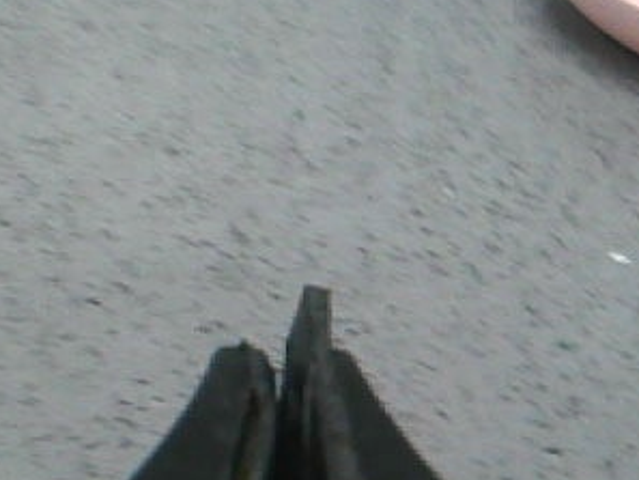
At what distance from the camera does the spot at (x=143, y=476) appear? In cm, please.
8.9

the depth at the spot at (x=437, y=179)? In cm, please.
27.8

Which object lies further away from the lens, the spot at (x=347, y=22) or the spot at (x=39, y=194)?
spot at (x=347, y=22)

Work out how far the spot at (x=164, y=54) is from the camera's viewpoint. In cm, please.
33.0

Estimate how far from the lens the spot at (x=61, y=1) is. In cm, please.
35.9

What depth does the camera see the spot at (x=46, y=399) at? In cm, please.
20.6

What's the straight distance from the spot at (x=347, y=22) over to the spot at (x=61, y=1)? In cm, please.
9.9

